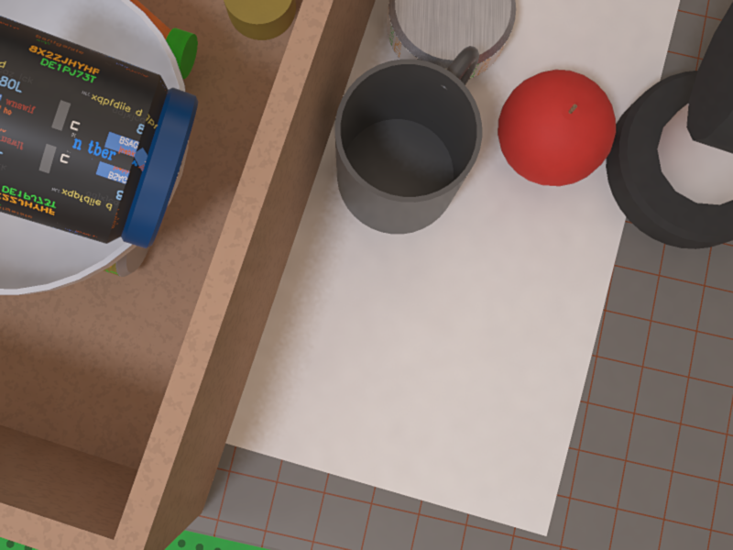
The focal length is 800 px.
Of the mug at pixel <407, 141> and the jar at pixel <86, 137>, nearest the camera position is the jar.
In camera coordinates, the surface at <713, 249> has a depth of 0.550 m.
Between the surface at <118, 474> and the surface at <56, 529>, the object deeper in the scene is the surface at <118, 474>.
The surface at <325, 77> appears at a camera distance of 0.444 m.
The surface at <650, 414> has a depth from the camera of 0.535 m.
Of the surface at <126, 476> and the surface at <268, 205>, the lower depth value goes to the surface at <268, 205>.
